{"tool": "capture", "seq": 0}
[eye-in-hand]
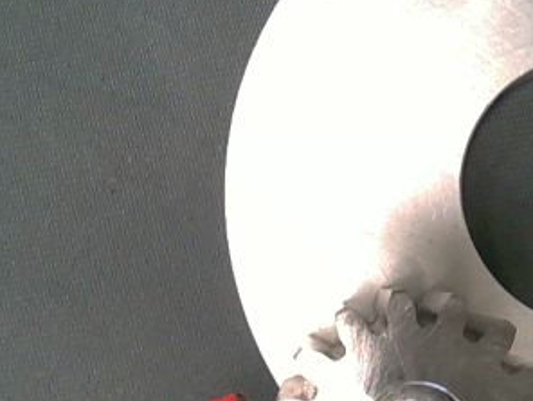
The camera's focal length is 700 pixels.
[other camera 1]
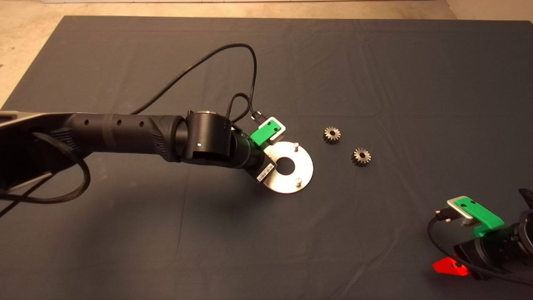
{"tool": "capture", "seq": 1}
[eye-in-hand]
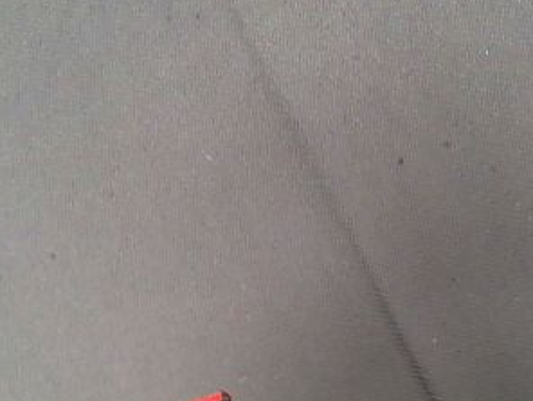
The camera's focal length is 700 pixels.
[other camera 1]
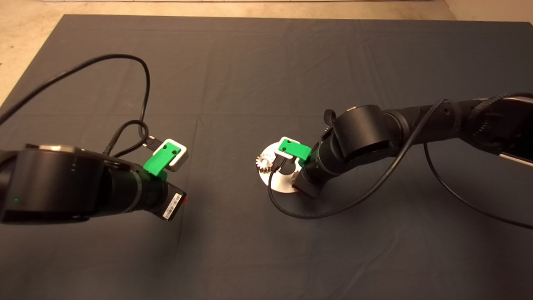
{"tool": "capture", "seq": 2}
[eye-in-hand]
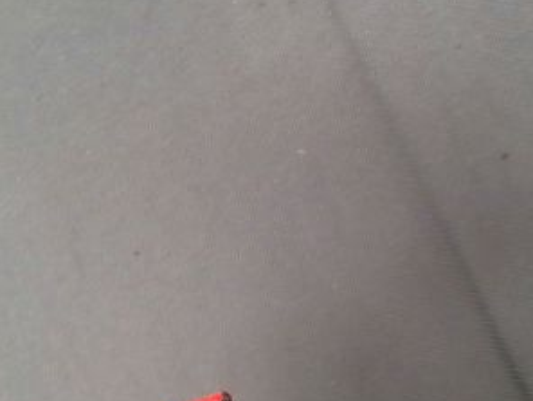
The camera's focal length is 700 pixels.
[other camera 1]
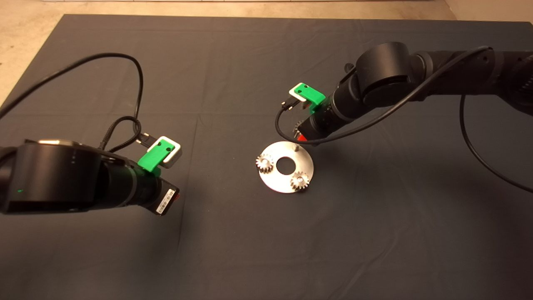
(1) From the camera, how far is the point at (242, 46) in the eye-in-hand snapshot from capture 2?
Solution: 168 mm.
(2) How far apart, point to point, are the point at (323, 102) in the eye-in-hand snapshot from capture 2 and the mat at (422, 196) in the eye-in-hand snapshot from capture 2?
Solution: 32 mm.
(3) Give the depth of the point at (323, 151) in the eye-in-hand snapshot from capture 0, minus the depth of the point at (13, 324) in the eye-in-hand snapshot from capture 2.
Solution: -56 mm.
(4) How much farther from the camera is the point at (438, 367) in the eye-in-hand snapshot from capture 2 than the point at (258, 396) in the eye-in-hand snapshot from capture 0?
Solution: 33 mm.
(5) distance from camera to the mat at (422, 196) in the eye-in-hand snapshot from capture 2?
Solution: 162 mm.
